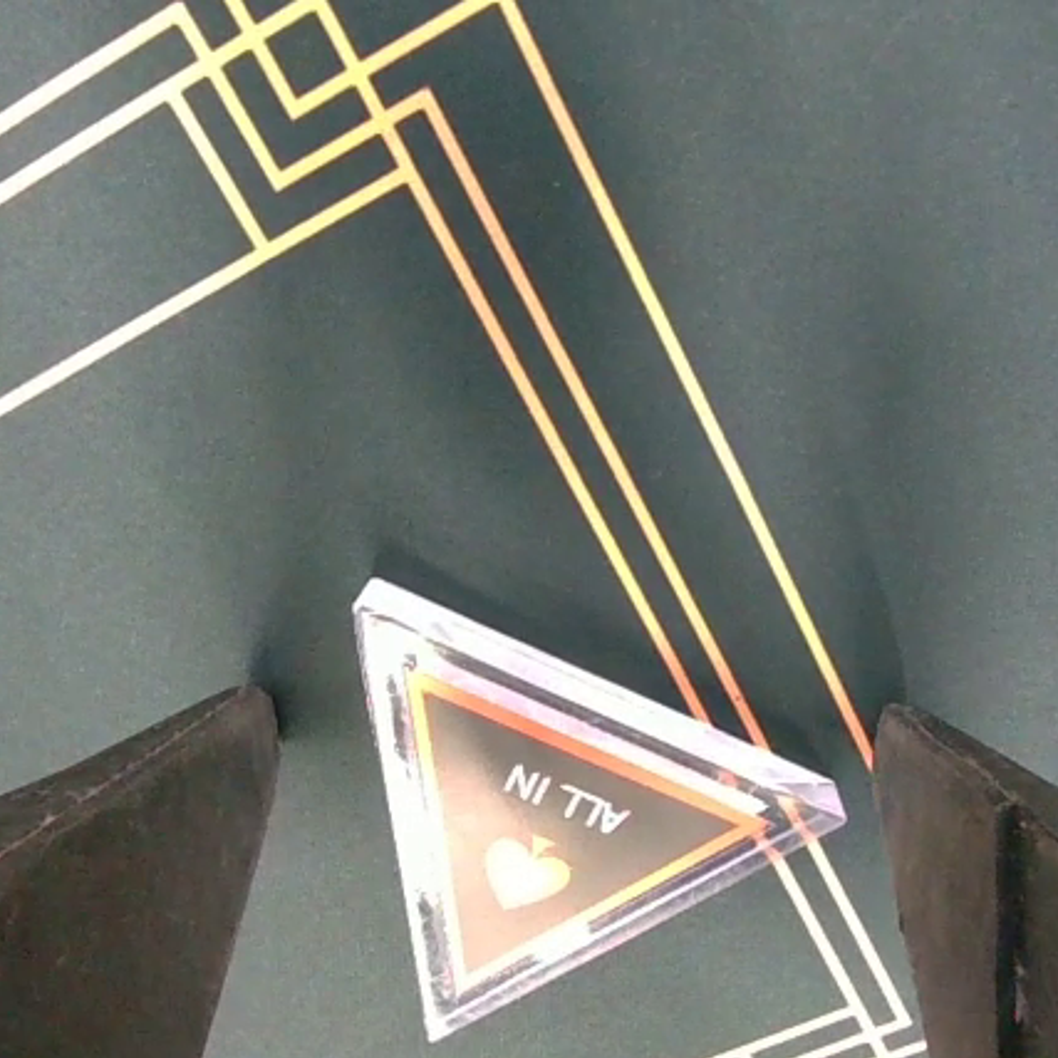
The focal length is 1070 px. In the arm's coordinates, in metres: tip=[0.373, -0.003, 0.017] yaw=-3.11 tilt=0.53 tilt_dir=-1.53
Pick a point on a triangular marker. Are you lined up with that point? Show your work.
Triangular marker: at (581, 806)
Spot straight below the gripper: (568, 717)
Offset right in the picture ≈ 0.003 m
Offset up in the picture ≈ -0.009 m
Picture right, in the arm's axes = (cos(yaw), sin(yaw)) = (cos(-3.11), sin(-3.11)) = (-1.000, -0.032)
Picture up, in the arm's axes = (-sin(yaw), cos(yaw)) = (0.032, -1.000)
Move = offset right * picture right + offset up * picture up = 0.003 * (-1.000, -0.032) + (-0.009) * (0.032, -1.000) = (-0.003, 0.009) m
Target = tip + move = (0.373, -0.003) + (-0.003, 0.009) = (0.370, 0.006) m
Distance to move = sqrt((-0.003)^2 + 0.009^2) = 0.009 m
Lined up (within 0.02 m)? 0.009 < 0.02, so yes
